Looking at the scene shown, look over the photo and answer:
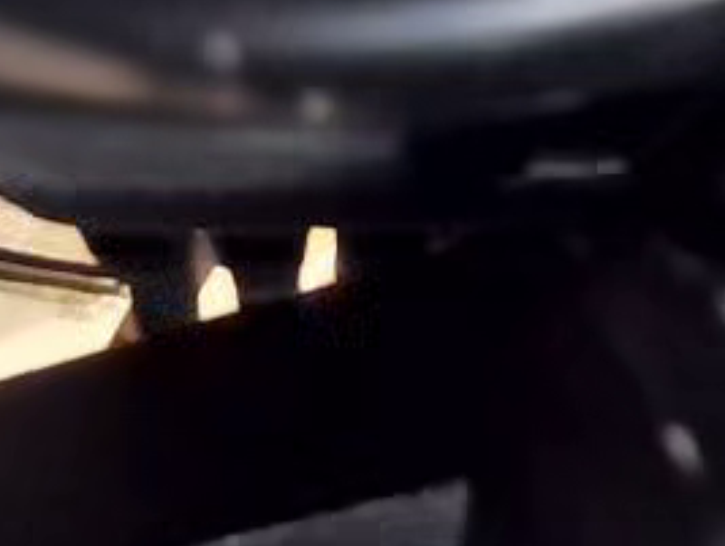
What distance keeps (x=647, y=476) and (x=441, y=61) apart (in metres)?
0.030

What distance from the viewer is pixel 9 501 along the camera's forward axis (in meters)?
0.081

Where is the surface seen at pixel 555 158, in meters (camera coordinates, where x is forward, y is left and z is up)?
(0.064, -0.015, 0.009)

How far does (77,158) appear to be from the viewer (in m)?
0.064

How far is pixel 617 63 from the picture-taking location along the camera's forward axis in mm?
58

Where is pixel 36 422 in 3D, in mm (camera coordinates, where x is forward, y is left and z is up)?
(88, 36, -17)

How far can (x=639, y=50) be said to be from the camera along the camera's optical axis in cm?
5.8

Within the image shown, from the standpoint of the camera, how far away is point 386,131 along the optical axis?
6.2 cm

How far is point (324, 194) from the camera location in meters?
0.067

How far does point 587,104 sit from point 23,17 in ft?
0.129

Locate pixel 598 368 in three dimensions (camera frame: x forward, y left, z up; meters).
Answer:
(0.053, -0.015, -0.006)

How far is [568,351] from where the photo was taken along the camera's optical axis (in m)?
0.056

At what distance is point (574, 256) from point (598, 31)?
1.5cm

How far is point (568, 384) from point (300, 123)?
0.027 metres

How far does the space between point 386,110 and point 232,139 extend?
0.012 m

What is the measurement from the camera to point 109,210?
73mm

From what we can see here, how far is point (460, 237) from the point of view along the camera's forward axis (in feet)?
0.273

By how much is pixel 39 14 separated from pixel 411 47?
2.5 centimetres
